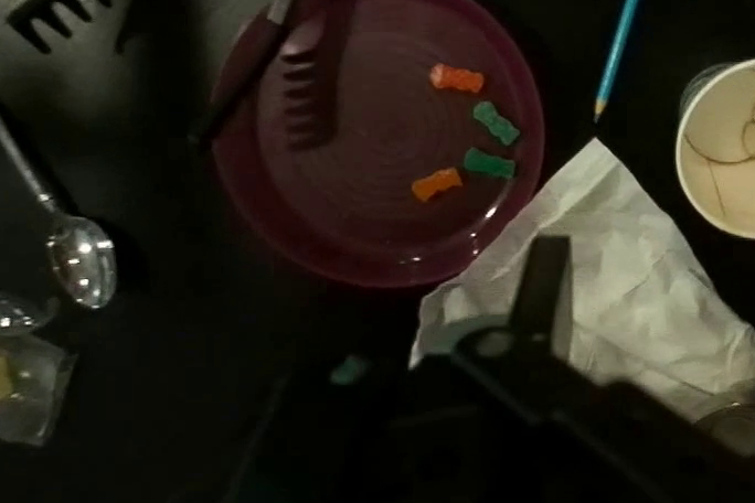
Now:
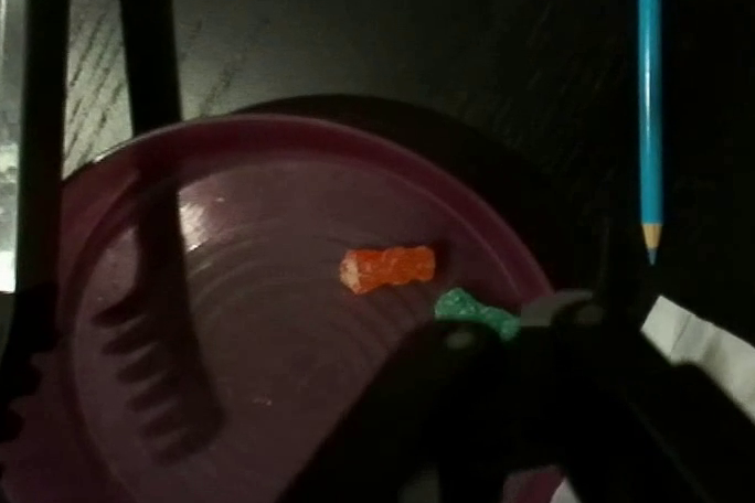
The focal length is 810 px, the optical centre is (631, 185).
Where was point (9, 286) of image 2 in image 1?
[279, 21]
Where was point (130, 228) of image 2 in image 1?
[322, 16]
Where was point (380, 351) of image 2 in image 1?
[435, 123]
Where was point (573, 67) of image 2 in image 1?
[586, 5]
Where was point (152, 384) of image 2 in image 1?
[303, 103]
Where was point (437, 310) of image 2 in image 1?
[475, 110]
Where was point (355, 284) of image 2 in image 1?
[437, 81]
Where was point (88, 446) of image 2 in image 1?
[255, 127]
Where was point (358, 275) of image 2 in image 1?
[440, 77]
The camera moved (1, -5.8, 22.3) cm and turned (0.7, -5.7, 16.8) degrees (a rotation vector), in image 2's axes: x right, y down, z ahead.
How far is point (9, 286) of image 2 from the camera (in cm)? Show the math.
Match in image 1: (279, 21)
Lens distortion: small
With the camera's turn undone = (279, 21) rotated by (-0.7, 5.7, -16.8) degrees = (341, 130)
Parallax in x = 341 − 9 = 332 px
Pixels from centre = 341 − 631 = -290 px
Depth = (focal length × move right − pixels from centre × move ahead) / parallax = (810 × 1 − (-290) × 22.3) / 332 = (810 − (-6467)) / 332 = 7277 / 332 = 21.9 cm
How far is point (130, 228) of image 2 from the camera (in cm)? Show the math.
Match in image 1: (322, 16)
Lens distortion: small
With the camera's turn undone = (322, 16) rotated by (-0.7, 5.7, -16.8) degrees = (378, 113)
Parallax in x = 378 − 130 = 248 px
Pixels from centre = 378 − 631 = -253 px
Depth = (focal length × move right − pixels from centre × move ahead) / parallax = (810 × 1 − (-253) × 22.3) / 248 = (810 − (-5641.9)) / 248 = 6451.9 / 248 = 26.0 cm
